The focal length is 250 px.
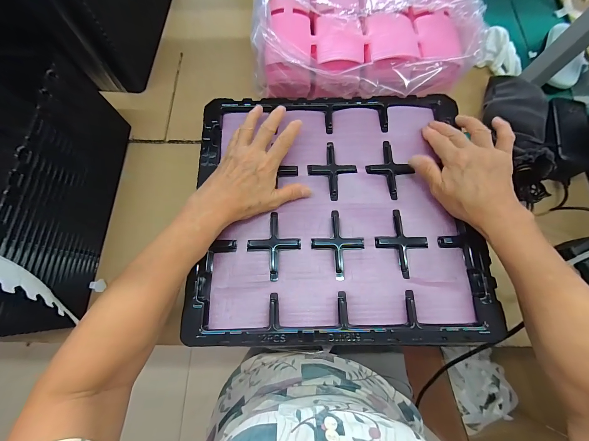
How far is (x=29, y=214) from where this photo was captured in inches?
10.84

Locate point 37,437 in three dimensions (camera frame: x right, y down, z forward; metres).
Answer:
(-0.198, 0.167, 0.194)

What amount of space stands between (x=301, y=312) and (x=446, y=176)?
0.24 metres

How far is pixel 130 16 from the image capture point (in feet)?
1.37

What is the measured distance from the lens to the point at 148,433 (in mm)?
852

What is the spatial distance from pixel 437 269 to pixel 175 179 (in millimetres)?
458

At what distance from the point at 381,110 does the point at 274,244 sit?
0.26 meters

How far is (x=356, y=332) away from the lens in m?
0.29

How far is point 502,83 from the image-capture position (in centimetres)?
43.1

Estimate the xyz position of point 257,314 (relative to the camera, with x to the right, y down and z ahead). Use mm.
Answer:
(-44, 111, 299)

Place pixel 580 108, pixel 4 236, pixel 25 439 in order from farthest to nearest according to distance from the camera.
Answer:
pixel 580 108, pixel 4 236, pixel 25 439

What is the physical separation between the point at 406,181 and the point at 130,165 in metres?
0.44

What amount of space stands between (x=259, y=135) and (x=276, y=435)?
0.32 m

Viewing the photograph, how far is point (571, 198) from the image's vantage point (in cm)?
42.9

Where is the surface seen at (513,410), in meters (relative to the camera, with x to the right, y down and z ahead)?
(0.600, 0.522, 0.693)

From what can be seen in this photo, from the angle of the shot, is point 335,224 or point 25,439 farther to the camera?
point 335,224

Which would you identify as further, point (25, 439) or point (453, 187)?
point (453, 187)

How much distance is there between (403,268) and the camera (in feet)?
1.04

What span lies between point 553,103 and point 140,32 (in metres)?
0.71

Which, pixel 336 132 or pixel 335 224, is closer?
pixel 335 224

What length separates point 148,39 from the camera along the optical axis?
46.6 centimetres

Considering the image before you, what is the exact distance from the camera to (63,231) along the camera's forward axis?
321 mm

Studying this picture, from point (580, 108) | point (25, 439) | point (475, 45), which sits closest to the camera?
point (25, 439)
